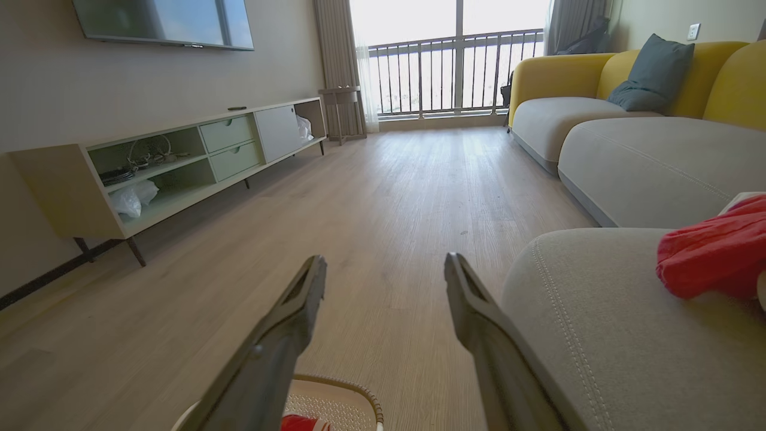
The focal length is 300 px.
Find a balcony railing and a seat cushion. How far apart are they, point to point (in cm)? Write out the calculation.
Balcony railing: at (437, 75), depth ≈ 328.2 cm
Seat cushion: at (650, 357), depth ≈ 25.0 cm
Gap across the image ≈ 171.3 cm
Depth gap = 328.2 - 25.0 = 303.2 cm
Total distance = √(gap across the image² + depth gap²) = √(171.3² + 303.2²) = 348.2 cm
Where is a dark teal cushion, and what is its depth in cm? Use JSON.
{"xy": [647, 93], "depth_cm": 136.9}
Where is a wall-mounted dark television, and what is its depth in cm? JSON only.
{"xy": [182, 23], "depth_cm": 150.6}
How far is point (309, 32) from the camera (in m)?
2.96
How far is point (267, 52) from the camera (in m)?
2.33
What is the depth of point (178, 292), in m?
1.01
